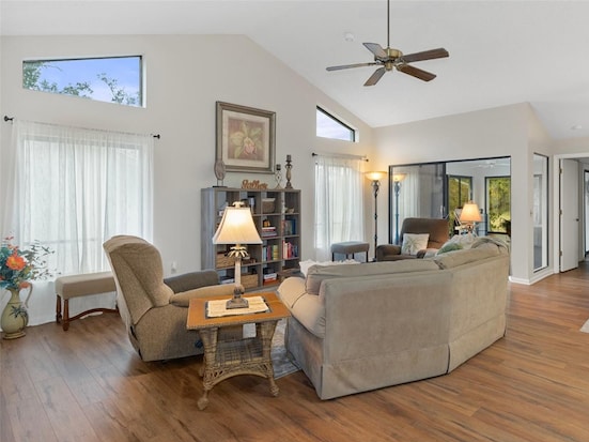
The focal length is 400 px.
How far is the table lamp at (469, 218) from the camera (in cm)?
492.6
